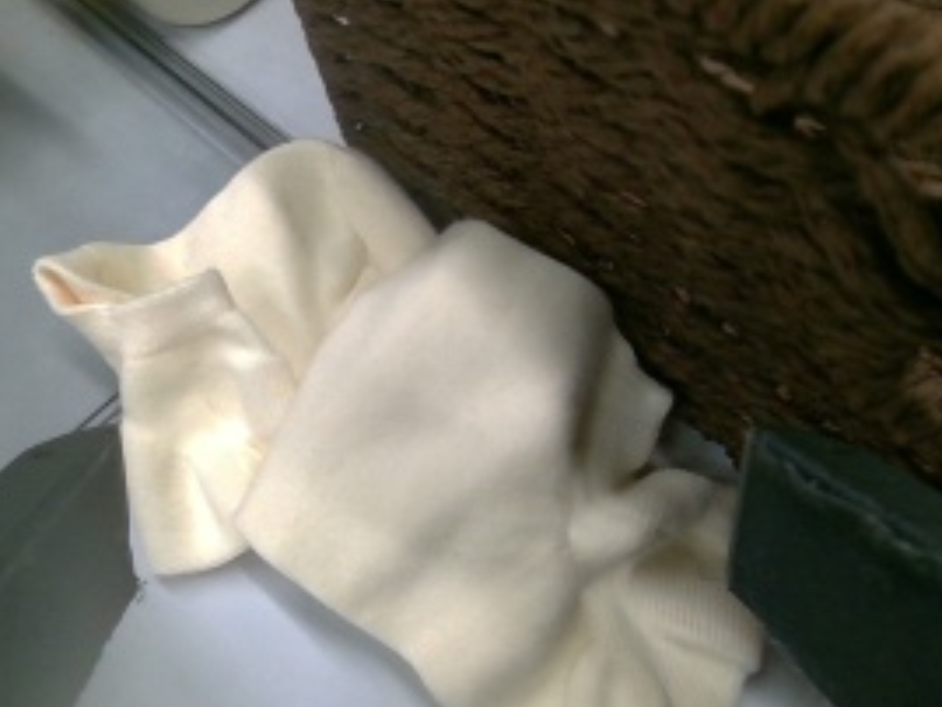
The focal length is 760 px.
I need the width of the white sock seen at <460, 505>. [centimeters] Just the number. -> 7.5
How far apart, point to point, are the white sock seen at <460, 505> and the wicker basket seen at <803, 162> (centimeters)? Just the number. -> 8.2
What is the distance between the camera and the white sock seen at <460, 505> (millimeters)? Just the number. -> 148
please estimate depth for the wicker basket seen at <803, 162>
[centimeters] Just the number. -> 9.0
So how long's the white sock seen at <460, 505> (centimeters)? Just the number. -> 10.8
